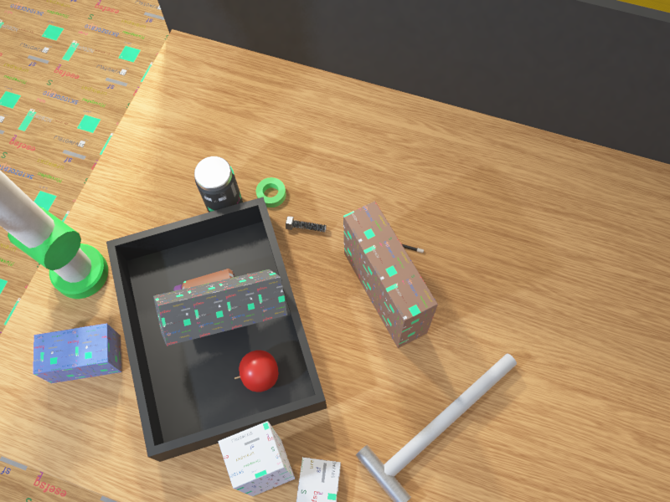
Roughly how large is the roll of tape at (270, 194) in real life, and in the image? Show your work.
Real span ≈ 6.3 cm
Endpoints: (270, 177), (270, 207)
Apparent span = 207 - 177 = 30 px
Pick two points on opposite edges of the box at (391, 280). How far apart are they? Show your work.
Real span ≈ 25.2 cm
Endpoints: (352, 211), (422, 334)
Apparent span = √((422 - 352)² + (334 - 211)²) = 142 px
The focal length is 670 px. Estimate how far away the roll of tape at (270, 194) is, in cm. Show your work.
Depth = focal length × real span / apparent span = 670 × 6.3 / 30 = 140.7 cm
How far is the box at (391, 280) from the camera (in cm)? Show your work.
Depth = focal length × real span / apparent span = 670 × 25.2 / 142 = 118.9 cm
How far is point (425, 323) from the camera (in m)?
1.149
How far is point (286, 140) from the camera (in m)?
1.396
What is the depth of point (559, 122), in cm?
135.3
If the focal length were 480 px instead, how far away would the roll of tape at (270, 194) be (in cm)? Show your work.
Depth = focal length × real span / apparent span = 480 × 6.3 / 30 = 100.8 cm
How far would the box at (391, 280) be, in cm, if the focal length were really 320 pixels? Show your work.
Depth = focal length × real span / apparent span = 320 × 25.2 / 142 = 56.8 cm
